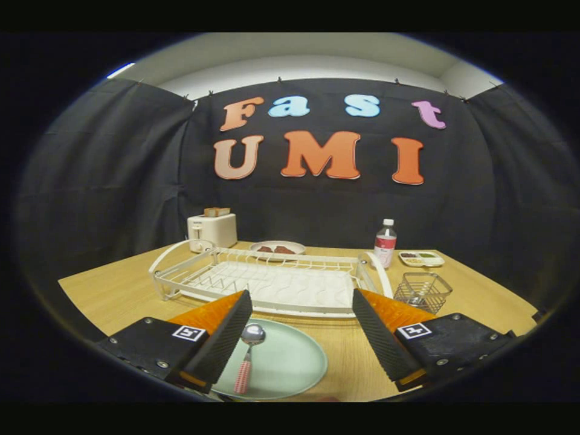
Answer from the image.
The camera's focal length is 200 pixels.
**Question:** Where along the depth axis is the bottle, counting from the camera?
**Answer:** ~504 millimetres

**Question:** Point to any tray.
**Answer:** <422, 258>

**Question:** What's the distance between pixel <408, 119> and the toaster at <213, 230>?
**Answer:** ~1009 millimetres

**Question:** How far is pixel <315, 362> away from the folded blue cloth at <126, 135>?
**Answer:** not in this picture

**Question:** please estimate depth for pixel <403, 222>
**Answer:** ~757 millimetres

